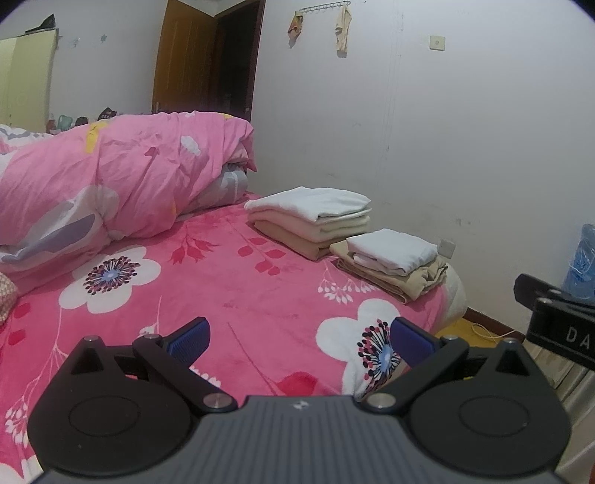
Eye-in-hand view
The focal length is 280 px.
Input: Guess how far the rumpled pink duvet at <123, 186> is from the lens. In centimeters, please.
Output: 53.1 centimeters.
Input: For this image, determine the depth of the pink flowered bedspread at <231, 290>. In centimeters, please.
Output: 51.5 centimeters.
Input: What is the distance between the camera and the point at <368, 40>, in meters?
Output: 1.226 meters.
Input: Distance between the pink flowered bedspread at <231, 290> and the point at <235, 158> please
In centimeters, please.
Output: 60.9 centimeters.
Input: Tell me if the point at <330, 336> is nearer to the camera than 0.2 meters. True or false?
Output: False.
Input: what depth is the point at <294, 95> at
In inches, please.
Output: 67.1 inches.
